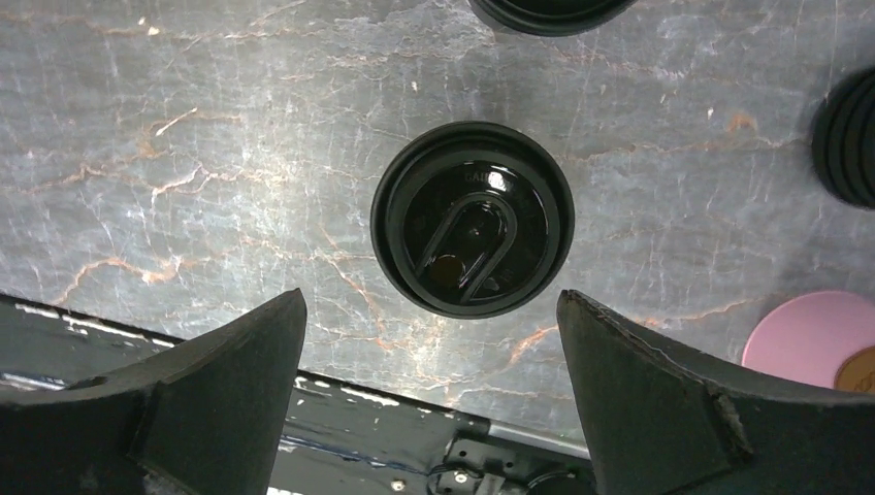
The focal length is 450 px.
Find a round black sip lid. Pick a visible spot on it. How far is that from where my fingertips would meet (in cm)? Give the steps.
Where the fingertips would meet: at (430, 299), depth ≈ 15.0 cm
Round black sip lid: at (472, 210), depth ≈ 18.5 cm
Ahead = object depth − fingertip depth = 18.5 − 15.0 = 3.5 cm
Right of the fingertips ≈ 1.7 cm
Down from the fingertips ≈ -3.3 cm
Straight-line distance = √(ahead² + right² + down²) = √(3.5² + 1.7² + (-3.3)²) = 5.1 cm
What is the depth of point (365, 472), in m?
0.371
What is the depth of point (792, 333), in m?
0.308
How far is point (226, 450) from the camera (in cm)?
9.3
